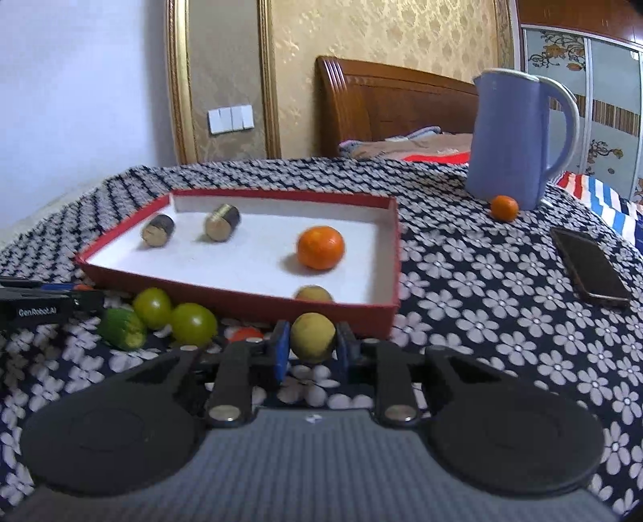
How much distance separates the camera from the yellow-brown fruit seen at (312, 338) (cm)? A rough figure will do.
~13 centimeters.
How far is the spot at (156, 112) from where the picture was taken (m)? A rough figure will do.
~0.94 meters.
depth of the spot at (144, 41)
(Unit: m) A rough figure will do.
~0.78 meters.
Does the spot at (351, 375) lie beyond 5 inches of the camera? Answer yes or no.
No.
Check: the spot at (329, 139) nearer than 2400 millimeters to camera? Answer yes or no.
Yes.
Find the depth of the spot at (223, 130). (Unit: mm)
~1034 millimeters.
